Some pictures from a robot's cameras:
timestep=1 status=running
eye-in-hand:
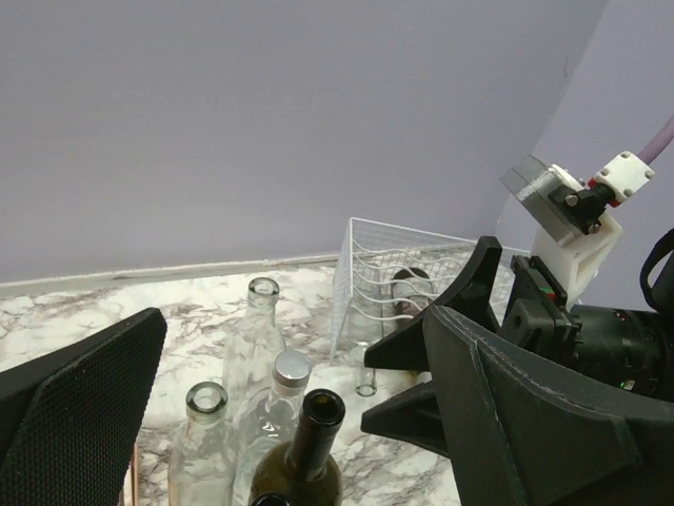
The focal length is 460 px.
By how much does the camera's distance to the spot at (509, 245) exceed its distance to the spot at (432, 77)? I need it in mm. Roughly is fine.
approx. 305 mm
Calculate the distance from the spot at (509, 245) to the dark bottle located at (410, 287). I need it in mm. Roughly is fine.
approx. 420 mm
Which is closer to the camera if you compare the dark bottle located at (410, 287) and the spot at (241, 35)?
the spot at (241, 35)
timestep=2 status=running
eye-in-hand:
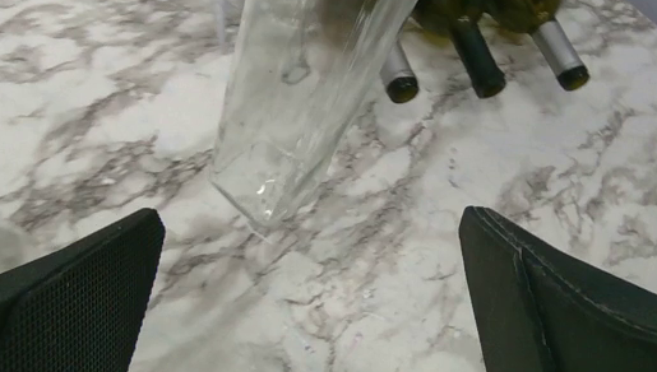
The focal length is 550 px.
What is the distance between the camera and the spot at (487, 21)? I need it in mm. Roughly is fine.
approx. 604 mm
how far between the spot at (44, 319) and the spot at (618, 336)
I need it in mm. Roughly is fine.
approx. 85 mm
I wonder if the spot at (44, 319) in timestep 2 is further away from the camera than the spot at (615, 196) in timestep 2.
no
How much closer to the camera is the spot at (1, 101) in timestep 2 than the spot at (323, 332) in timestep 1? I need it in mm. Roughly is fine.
313 mm
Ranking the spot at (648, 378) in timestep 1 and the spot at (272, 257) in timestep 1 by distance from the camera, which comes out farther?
the spot at (272, 257) in timestep 1
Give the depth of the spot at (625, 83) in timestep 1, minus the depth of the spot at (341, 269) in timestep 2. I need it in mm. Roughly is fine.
383 mm
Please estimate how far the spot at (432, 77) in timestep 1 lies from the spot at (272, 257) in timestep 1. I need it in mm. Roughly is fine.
approx. 432 mm
